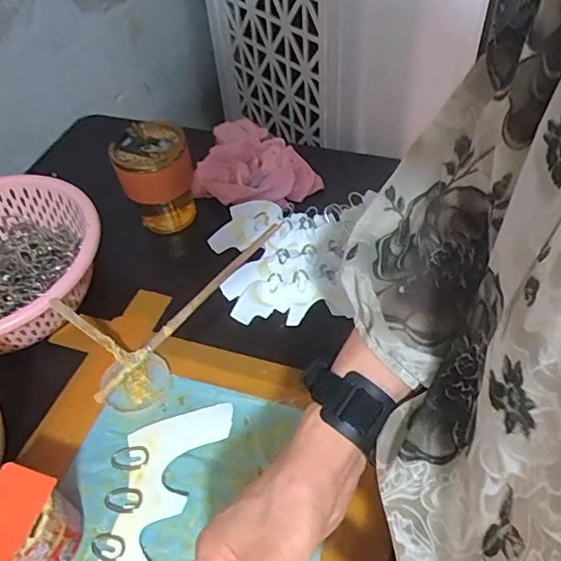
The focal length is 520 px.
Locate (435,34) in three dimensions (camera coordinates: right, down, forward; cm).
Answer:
(20.4, -32.4, 68.4)

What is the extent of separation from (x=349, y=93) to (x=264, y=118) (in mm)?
286

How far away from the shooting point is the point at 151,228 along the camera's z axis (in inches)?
25.12

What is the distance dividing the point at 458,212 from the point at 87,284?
0.394m

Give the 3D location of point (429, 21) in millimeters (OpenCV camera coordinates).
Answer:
(193, -336, 672)

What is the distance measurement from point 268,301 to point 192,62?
0.661 meters

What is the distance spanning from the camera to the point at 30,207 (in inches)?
23.66

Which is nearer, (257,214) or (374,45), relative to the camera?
(257,214)

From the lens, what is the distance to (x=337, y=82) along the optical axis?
2.558 ft

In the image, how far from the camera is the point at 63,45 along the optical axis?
70.8cm

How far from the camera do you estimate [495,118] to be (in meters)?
0.296

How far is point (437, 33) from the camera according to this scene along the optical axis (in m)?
0.683

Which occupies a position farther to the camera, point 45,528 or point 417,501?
point 45,528

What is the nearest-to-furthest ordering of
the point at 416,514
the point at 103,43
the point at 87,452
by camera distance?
the point at 416,514 < the point at 87,452 < the point at 103,43

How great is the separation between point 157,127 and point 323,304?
268 millimetres

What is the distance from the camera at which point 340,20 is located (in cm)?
71.7

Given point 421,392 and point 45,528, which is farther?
point 45,528

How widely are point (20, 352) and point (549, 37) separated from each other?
1.675 feet

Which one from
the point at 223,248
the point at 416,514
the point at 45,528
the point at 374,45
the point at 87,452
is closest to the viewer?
the point at 416,514

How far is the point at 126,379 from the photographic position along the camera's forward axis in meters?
0.499

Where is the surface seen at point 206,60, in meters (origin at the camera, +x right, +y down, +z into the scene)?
(-0.151, -0.450, 1.060)

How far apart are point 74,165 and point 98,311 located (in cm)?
27.7

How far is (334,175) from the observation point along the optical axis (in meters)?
0.664
